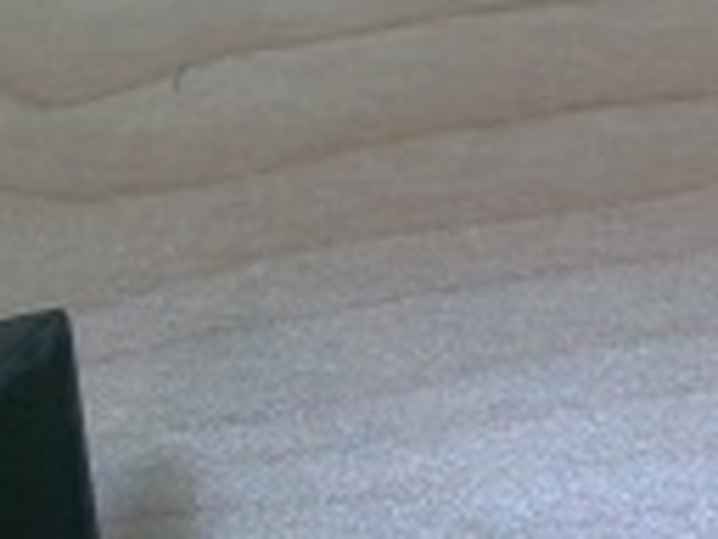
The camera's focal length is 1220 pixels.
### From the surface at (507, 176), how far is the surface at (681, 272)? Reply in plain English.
The actual distance between the surface at (507, 176) and the surface at (681, 272) is close to 1.8 cm.

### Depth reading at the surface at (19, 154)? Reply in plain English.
The depth at the surface at (19, 154) is 11.8 cm.

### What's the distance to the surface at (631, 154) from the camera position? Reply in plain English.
The depth of the surface at (631, 154) is 10.9 cm.

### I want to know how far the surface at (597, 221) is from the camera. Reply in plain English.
The surface at (597, 221) has a depth from the camera of 10.6 cm.

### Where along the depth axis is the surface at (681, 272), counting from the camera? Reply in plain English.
The surface at (681, 272) is at a depth of 10.3 cm.

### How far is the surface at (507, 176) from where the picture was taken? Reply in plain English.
The range from the camera to the surface at (507, 176) is 11.0 cm.

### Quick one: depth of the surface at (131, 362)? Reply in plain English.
The camera sees the surface at (131, 362) at a depth of 10.6 cm.

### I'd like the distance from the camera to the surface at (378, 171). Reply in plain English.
From where the picture was taken, the surface at (378, 171) is about 11.2 cm away.

